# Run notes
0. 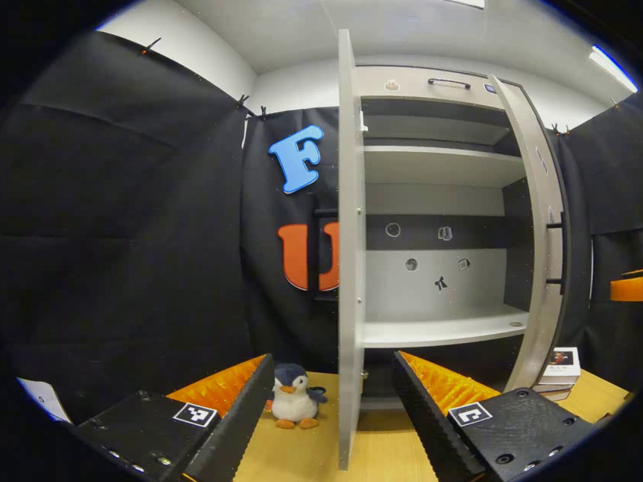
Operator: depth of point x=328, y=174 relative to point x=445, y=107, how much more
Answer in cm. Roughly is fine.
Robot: 58
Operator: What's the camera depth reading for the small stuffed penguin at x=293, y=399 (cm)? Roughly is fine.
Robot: 54
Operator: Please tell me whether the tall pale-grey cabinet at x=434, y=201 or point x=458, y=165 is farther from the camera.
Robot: tall pale-grey cabinet at x=434, y=201
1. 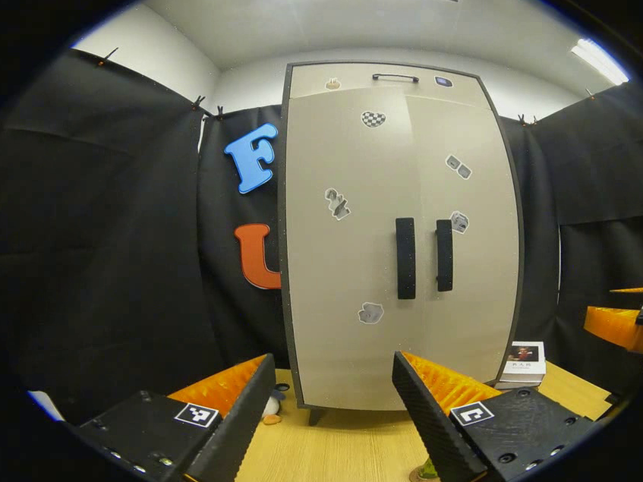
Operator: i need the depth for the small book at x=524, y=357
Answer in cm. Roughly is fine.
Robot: 48
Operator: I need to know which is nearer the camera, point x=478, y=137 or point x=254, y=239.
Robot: point x=478, y=137
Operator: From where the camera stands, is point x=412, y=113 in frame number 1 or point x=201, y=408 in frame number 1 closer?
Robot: point x=201, y=408 in frame number 1
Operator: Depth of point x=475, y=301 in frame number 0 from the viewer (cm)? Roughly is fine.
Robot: 62
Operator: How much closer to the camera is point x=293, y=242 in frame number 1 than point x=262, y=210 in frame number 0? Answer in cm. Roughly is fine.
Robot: 62
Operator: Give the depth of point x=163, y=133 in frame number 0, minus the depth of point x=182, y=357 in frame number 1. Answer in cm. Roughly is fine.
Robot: -17
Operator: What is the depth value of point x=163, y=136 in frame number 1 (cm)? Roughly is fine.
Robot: 73
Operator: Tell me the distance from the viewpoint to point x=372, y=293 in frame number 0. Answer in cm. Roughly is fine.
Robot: 68
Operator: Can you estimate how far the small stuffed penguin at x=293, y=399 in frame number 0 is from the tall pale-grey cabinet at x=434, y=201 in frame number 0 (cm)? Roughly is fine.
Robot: 78
